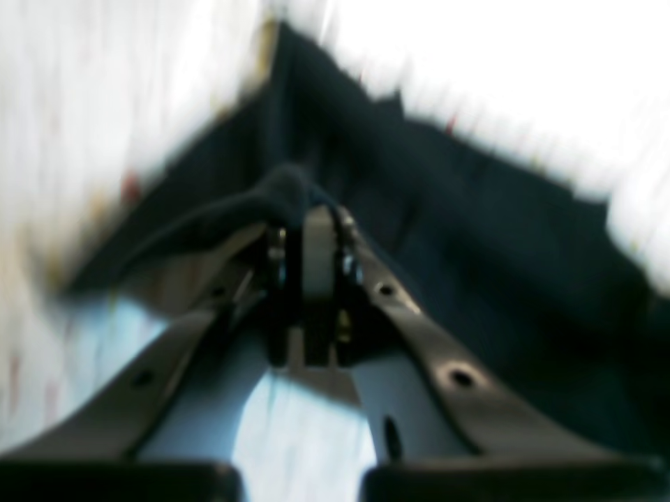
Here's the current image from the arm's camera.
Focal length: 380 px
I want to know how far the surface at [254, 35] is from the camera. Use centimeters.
29.8
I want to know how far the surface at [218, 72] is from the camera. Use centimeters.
27.8
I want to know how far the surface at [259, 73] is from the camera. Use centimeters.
28.6
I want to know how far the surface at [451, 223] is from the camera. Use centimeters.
27.5
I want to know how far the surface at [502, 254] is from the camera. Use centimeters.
27.8
